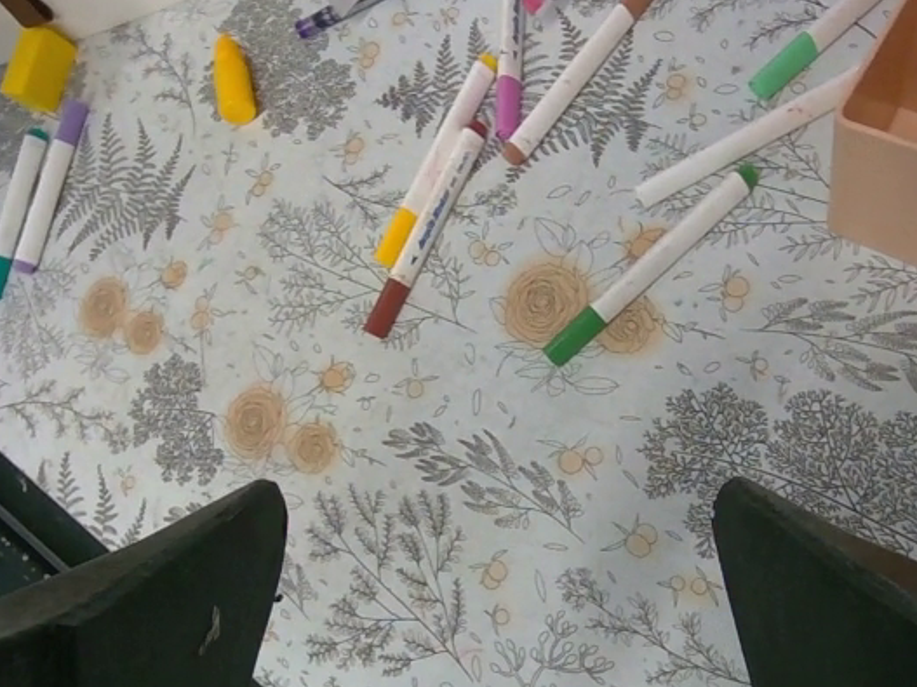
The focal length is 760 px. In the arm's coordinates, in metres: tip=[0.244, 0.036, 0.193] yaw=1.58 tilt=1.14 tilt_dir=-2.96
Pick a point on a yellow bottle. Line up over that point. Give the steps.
Yellow bottle: pixel (232, 70)
Where the gripper would land: (662, 539)
Gap right in the image ≈ -0.234 m
Gap up in the image ≈ 0.281 m
Image right, in the arm's axes = (cos(yaw), sin(yaw)) = (cos(1.58), sin(1.58)) = (-0.009, 1.000)
Image up, in the arm's axes = (-sin(yaw), cos(yaw)) = (-1.000, -0.009)
Move = gap right × image right + gap up × image up = -0.234 × (-0.009, 1.000) + 0.281 × (-1.000, -0.009) = (-0.279, -0.237) m
Target = tip + move = (0.244, 0.036) + (-0.279, -0.237) = (-0.035, -0.201) m
Length of the move = √((-0.279)² + (-0.237)²) = 0.366 m
Lined up to begin with (within 0.02 m)? 0.366 ≥ 0.02, so no
